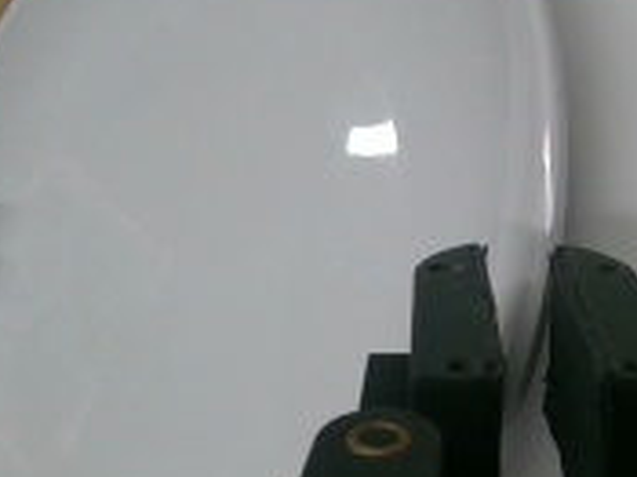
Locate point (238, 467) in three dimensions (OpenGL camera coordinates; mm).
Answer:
(-16, -49, -173)

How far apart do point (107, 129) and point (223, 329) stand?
75mm

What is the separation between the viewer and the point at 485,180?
133mm

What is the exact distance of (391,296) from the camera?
0.153 m

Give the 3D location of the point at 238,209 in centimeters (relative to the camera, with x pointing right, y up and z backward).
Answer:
(-1.8, 0.7, -19.8)

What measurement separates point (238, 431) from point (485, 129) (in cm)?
8.6

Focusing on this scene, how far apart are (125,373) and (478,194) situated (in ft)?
0.366

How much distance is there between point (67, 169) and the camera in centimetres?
23.6

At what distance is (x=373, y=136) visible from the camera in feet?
0.558

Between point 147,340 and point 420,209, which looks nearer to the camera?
point 420,209

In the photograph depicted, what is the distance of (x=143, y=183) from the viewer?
0.222 metres

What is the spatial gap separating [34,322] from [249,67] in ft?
0.301

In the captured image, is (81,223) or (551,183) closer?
(551,183)

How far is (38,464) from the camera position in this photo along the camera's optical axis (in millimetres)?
209

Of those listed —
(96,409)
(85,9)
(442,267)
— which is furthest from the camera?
(85,9)

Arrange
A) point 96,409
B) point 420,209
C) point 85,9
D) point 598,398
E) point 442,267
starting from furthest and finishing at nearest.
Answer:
point 85,9 > point 96,409 > point 420,209 > point 442,267 > point 598,398

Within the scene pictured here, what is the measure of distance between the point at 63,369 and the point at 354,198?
9.7cm

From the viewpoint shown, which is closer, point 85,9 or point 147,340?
point 147,340

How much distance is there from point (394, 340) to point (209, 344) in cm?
6.0

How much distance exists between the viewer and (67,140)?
9.32 inches

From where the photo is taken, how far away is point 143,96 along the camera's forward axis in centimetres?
22.5

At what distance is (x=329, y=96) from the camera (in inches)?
7.17

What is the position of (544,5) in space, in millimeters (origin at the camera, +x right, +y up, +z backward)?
(35, 37, -121)
